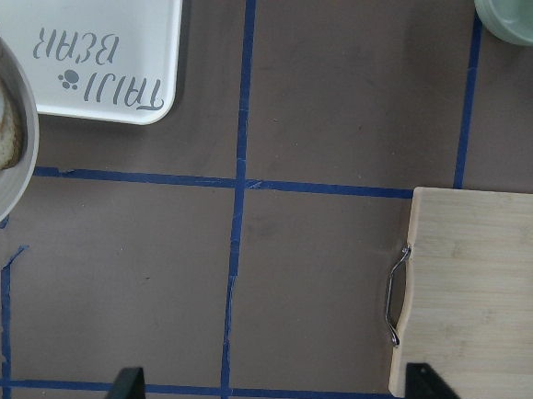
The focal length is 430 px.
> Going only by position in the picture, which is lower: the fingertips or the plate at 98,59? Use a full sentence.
In the picture, the fingertips appear lower than the plate at 98,59.
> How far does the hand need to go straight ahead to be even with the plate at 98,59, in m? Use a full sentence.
The along-axis distance from the fingertips to the plate at 98,59 works out to 0.294 meters.
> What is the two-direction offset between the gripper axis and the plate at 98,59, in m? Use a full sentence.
To center the plate at 98,59 on the tool axis, the gripper moves 0.156 meters left and 0.190 meters up.
